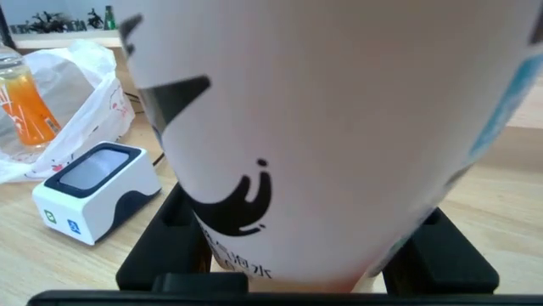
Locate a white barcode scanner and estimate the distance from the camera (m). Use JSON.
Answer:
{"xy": [94, 191], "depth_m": 0.303}

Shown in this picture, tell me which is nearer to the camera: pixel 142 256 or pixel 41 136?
pixel 142 256

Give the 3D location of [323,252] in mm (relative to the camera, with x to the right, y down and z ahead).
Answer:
(12, 23, 64)

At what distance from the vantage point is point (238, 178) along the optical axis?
0.055 m

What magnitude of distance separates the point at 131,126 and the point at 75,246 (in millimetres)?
330

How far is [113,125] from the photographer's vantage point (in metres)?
0.494

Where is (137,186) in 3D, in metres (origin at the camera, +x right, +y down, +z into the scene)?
(-0.169, 0.043, 0.350)

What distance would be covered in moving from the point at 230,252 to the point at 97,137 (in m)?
0.483

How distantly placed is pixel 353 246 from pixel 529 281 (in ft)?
0.952

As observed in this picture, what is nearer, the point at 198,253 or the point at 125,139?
the point at 198,253

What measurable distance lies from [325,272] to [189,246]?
36 mm

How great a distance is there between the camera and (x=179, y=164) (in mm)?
61

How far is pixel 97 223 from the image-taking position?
30.8cm

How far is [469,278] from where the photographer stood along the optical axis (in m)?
0.064

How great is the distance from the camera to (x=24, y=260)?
31.2 cm

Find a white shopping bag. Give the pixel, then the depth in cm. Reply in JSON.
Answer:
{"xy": [76, 93], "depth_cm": 59.5}

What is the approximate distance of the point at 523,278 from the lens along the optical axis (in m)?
0.246

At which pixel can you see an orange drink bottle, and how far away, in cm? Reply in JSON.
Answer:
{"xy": [25, 101], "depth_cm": 49.3}

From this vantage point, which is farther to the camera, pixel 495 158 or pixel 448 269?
pixel 495 158

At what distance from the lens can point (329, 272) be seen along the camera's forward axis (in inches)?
2.71
